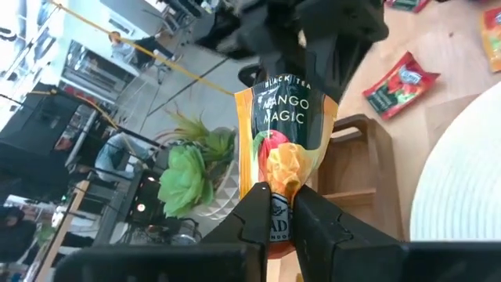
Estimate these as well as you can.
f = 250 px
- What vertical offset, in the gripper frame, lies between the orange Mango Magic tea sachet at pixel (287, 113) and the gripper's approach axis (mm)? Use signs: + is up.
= 33
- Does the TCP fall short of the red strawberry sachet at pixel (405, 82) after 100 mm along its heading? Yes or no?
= Yes.
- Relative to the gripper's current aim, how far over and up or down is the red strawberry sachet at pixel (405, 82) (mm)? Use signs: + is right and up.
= 176, 20
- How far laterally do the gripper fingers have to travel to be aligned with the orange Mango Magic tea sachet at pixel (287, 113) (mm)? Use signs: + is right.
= 3
